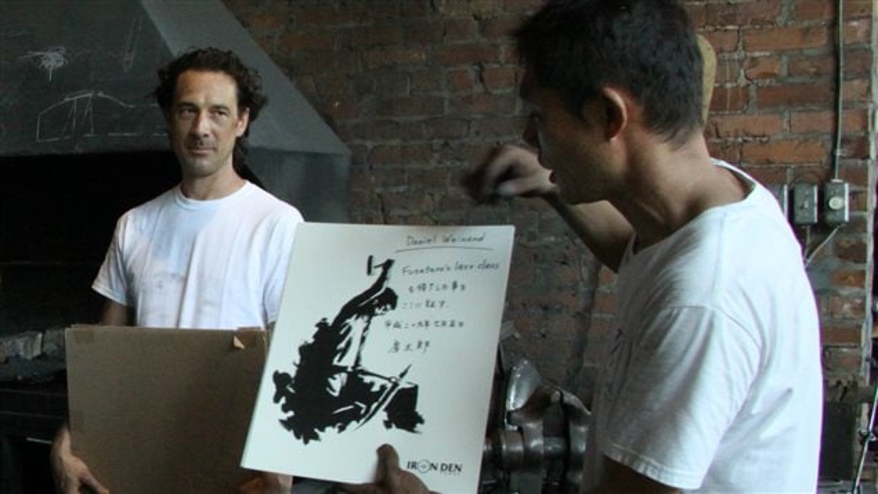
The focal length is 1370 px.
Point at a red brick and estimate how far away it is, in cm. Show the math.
Pixel: (786, 38)
Edge pixels: (744, 40), (828, 36)
Apparent size = sqrt((828 - 744)^2 + (40 - 36)^2) = 84 px
Actual size: about 22.3 cm
Distance = focal length * actual size / apparent size = 1370 * 22.3 / 84 = 363.7 cm
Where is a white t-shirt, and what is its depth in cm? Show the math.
Pixel: (201, 260)
Edge pixels: (96, 280), (292, 244)
Apparent size = sqrt((292 - 96)^2 + (280 - 244)^2) = 199 px
Actual size: about 42.2 cm
Distance = focal length * actual size / apparent size = 1370 * 42.2 / 199 = 290.5 cm
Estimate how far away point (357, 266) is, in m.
2.34
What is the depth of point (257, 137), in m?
3.65
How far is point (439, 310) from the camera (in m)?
2.27
